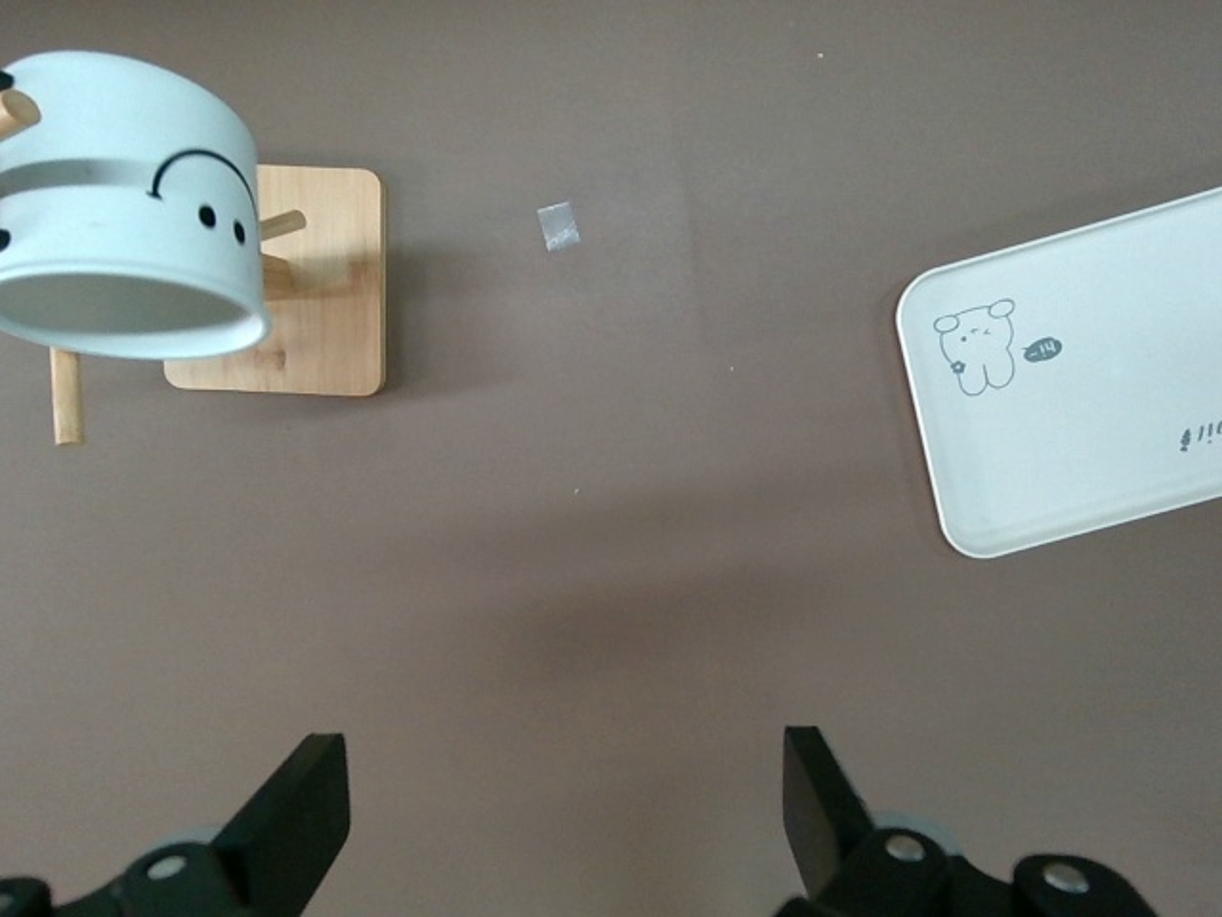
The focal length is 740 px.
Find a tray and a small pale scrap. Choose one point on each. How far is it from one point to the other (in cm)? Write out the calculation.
Tray: pixel (1062, 354), depth ≈ 54.1 cm
Small pale scrap: pixel (558, 220), depth ≈ 53.1 cm
Difference across the image ≈ 38.2 cm
Depth difference = 54.1 - 53.1 = 1.0 cm
Straight-line distance = √(difference across the image² + depth difference²) = √(38.2² + 1.0²) = 38.2 cm
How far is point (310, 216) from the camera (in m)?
0.52
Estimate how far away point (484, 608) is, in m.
0.57
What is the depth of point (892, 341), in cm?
54.1
